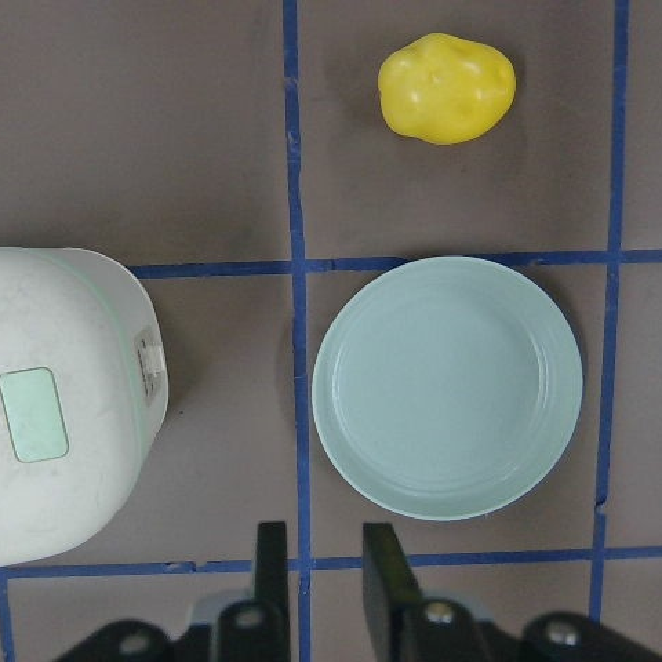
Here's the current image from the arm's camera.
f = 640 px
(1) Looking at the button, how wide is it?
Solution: 2.6 centimetres.
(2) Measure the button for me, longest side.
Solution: 4.4 centimetres.
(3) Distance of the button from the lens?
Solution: 30.5 centimetres.
